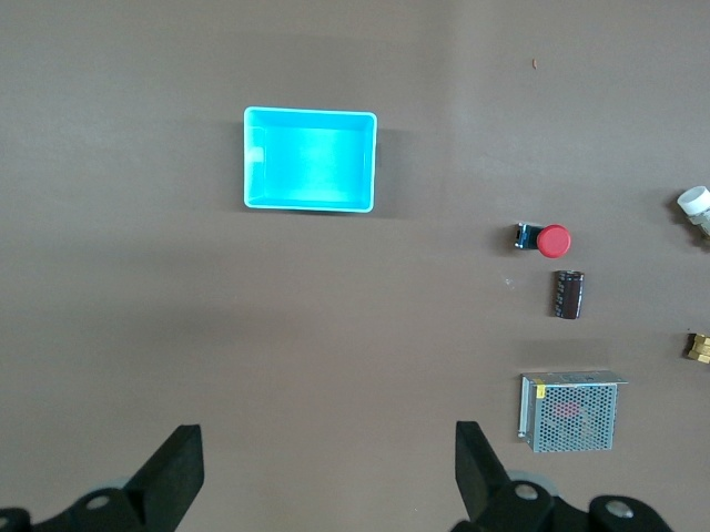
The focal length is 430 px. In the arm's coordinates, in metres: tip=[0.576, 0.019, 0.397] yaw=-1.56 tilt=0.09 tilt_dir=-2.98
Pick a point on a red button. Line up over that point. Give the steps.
Red button: at (553, 238)
Going straight down, the gripper lands at: (346, 262)
Error right in the picture ~ 0.237 m
Error up in the picture ~ 0.033 m
Picture right, in the arm's axes = (cos(yaw), sin(yaw)) = (cos(-1.56), sin(-1.56)) = (0.011, -1.000)
Picture up, in the arm's axes = (-sin(yaw), cos(yaw)) = (1.000, 0.011)
Move = error right * picture right + error up * picture up = 0.237 * (0.011, -1.000) + 0.033 * (1.000, 0.011) = (0.036, -0.237) m
Goal = tip + move = (0.576, 0.019) + (0.036, -0.237) = (0.612, -0.218) m
Length of the move = sqrt(0.036**2 + (-0.237)**2) = 0.240 m
Lined up before moving (within 0.02 m)? 0.240 >= 0.02, so no
